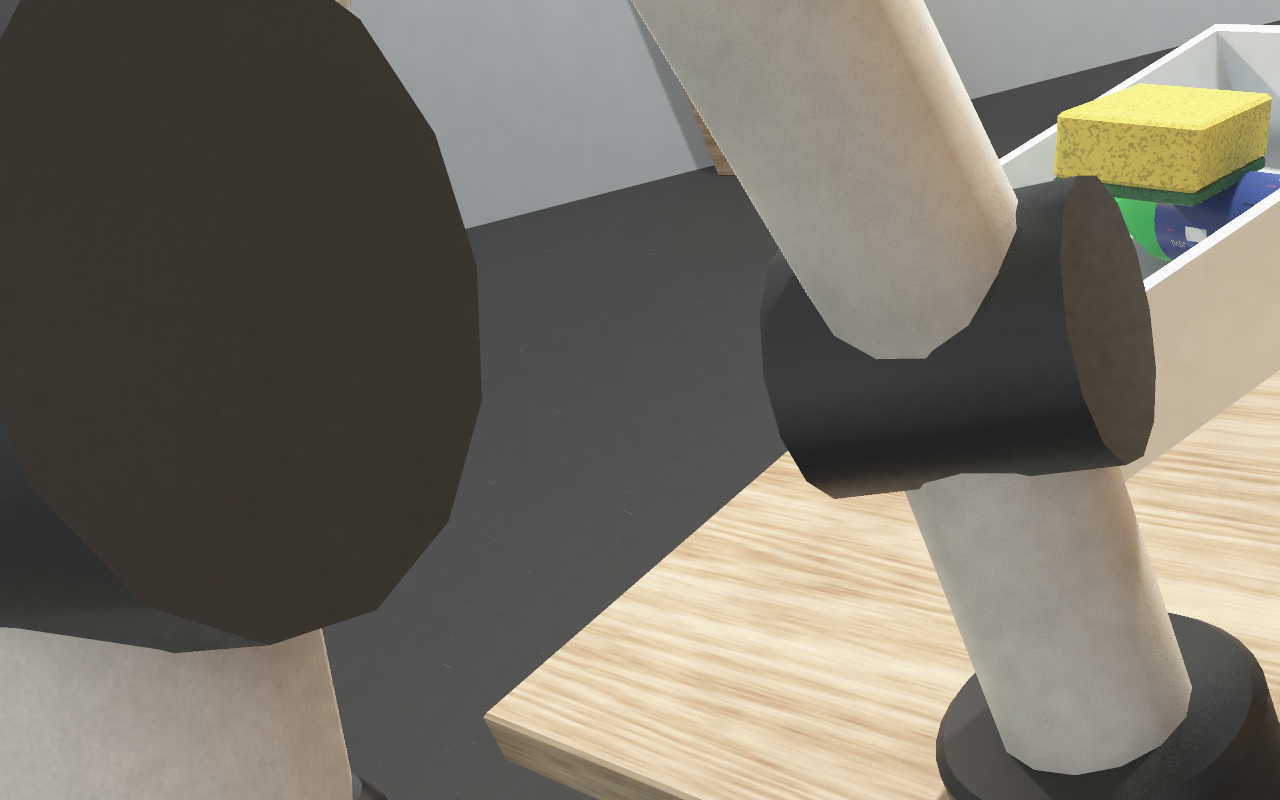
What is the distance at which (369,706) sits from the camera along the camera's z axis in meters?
2.37

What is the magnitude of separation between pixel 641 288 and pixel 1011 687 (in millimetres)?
2793

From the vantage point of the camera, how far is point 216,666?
0.21 meters

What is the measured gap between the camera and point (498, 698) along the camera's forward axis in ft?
7.39

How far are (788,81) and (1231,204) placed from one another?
0.48m

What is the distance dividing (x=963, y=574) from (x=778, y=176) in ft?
0.51

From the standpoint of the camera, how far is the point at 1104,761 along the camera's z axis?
1.849 ft

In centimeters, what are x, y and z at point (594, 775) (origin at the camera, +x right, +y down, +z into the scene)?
(-2.0, 16.3, 75.4)

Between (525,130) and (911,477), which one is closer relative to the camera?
(911,477)

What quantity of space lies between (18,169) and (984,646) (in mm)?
429

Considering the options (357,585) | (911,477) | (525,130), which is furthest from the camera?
(525,130)

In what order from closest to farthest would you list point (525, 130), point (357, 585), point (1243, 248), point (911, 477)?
point (357, 585) < point (911, 477) < point (1243, 248) < point (525, 130)

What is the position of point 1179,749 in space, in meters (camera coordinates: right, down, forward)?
(0.174, 0.112, 0.560)

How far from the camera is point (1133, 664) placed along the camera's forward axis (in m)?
0.55

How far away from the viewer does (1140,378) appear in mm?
529

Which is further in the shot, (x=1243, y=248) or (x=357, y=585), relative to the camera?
(x=1243, y=248)

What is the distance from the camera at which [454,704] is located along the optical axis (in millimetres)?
2282

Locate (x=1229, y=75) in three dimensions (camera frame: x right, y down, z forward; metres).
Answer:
(0.339, -0.186, 1.000)

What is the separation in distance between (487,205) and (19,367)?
394.1 cm

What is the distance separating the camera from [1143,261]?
3.083 ft

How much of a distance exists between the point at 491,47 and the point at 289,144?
3721mm

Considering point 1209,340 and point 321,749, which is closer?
point 321,749

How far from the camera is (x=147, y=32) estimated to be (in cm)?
19.9
